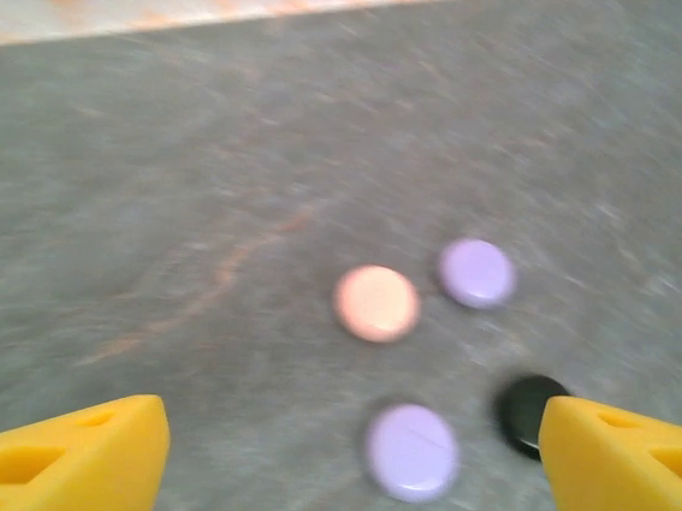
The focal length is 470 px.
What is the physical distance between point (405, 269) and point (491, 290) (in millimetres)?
59

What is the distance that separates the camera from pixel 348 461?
0.265 m

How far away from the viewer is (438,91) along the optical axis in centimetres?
42.9

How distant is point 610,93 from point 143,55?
1.447ft

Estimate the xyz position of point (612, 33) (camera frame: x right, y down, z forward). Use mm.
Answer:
(297, -243, 503)

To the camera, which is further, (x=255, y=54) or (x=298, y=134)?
(x=255, y=54)

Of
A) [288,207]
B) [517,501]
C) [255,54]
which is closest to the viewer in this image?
[517,501]

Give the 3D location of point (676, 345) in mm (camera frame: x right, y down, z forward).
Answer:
(227, 61, 316)

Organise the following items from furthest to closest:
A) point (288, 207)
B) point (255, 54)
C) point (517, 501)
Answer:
point (255, 54), point (288, 207), point (517, 501)

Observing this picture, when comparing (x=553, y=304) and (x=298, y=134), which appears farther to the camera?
(x=298, y=134)

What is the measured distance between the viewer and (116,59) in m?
0.419

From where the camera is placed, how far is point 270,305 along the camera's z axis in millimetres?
308

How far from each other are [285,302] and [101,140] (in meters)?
0.203

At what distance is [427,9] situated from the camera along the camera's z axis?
1.631ft

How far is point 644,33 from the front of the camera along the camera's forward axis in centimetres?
50.7

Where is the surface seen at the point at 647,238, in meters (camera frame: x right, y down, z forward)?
(0.238, -0.013, 0.360)

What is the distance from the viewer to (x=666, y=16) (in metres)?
0.529

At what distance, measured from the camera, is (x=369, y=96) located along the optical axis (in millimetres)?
418

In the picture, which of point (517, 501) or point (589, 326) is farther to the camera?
point (589, 326)

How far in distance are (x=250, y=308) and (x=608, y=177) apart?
1.021 feet

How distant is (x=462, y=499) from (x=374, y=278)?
13.4 cm

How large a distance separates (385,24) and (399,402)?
1.238 feet

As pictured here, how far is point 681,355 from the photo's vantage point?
312 mm
